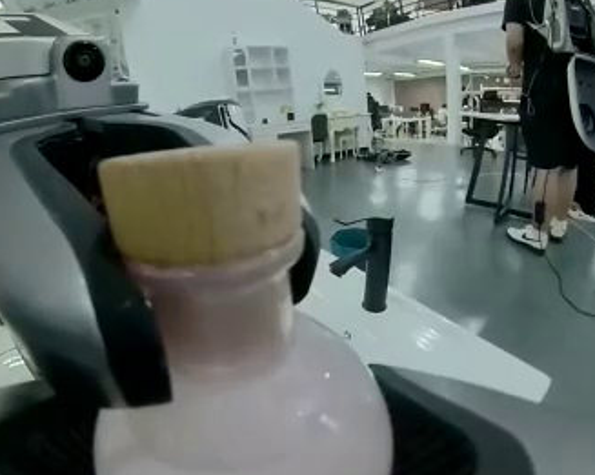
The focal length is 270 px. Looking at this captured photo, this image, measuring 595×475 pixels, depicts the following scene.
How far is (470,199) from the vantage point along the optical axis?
228.4 cm

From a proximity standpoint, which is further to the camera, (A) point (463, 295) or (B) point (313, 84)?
(B) point (313, 84)

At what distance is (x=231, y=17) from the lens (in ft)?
10.663

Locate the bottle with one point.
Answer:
(244,443)

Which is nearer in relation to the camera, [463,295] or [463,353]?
[463,353]

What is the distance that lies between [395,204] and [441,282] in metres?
1.235

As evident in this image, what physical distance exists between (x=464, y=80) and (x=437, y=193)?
15.942 ft

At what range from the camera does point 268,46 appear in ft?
12.070

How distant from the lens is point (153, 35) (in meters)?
2.468

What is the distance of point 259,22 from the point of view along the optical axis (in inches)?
139.29

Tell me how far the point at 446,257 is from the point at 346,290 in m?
1.300

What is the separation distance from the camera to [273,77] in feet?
12.694

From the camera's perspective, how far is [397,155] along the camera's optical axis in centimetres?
441.1

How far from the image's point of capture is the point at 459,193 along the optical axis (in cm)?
262.5

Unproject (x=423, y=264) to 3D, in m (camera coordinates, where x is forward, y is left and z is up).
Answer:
(1.546, -0.721, -0.155)

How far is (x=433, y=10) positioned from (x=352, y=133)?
3896 millimetres

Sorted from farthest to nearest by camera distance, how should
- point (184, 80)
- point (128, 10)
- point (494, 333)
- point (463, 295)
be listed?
point (184, 80) → point (128, 10) → point (463, 295) → point (494, 333)

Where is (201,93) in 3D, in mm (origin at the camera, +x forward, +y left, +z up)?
(3265, 1238, 1945)
